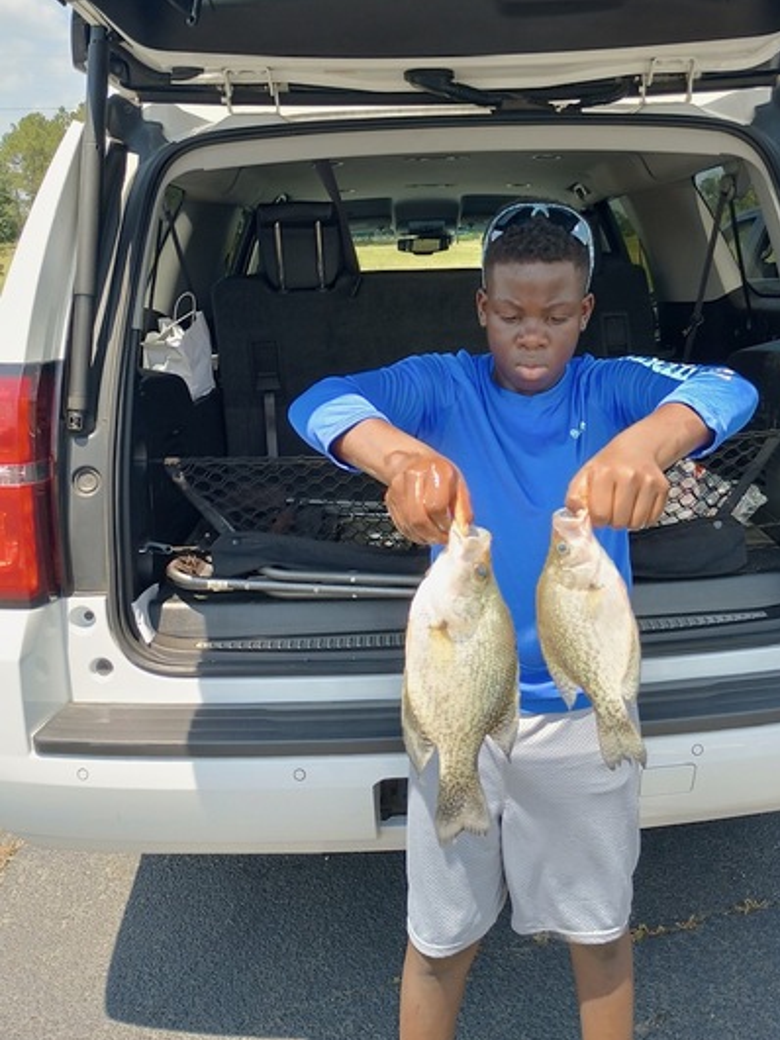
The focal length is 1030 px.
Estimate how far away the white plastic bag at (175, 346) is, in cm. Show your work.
Edges: (192, 294), (192, 401)
True span ≈ 35.3 cm
Span in the image = 401 - 294 = 107 px
Distance = focal length × true span / span in the image = 1030 × 35.3 / 107 = 339.8 cm
